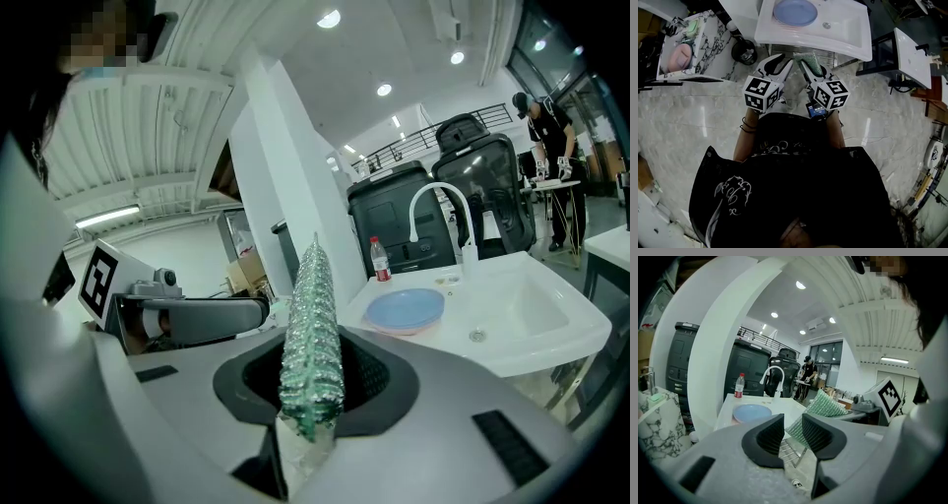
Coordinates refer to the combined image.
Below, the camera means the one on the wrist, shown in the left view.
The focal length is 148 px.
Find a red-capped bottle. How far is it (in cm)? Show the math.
Position in the image: (377, 258)
Edges: (374, 236), (385, 282)
Apparent size = √((385 − 374)² + (282 − 236)²) = 47 px
Physical size ≈ 19.7 cm
Depth = focal length × physical size / apparent size = 148 × 19.7 / 47 = 62.0 cm
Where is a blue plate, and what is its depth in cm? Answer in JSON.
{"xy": [406, 308], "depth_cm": 44.8}
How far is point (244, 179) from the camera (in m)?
1.367
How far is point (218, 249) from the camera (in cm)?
327.2
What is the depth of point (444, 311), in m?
0.345
